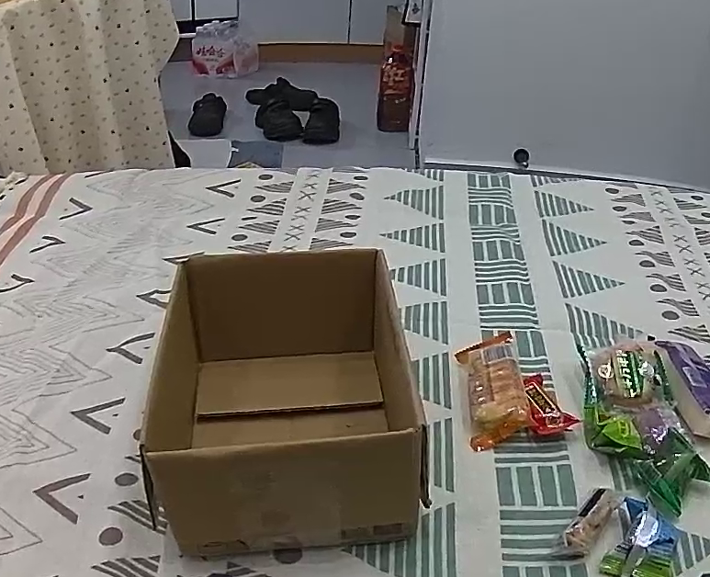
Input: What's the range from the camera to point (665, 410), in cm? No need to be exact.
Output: 47 cm.
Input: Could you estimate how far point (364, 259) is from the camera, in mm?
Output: 501 mm.
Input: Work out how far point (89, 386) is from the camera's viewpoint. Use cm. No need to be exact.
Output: 52 cm.
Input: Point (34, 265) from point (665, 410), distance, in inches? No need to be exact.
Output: 25 in.
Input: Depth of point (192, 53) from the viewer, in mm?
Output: 2670 mm.
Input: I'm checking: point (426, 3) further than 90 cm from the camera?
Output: Yes.
